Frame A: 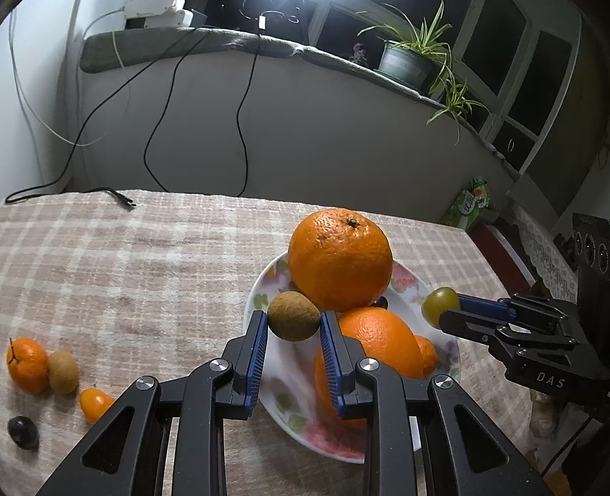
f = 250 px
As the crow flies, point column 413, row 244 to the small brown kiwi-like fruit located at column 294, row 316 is 268 millimeters.
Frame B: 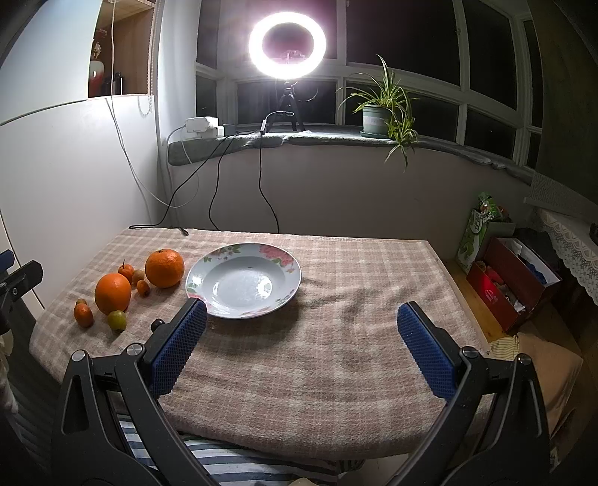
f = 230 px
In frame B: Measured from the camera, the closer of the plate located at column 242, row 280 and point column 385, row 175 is the plate located at column 242, row 280.
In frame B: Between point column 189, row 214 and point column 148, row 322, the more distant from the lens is point column 189, row 214.
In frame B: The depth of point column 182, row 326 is 82 millimeters.
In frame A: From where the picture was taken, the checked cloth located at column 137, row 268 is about 169 millimeters away.
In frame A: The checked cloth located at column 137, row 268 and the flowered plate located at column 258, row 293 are 108 millimeters apart.
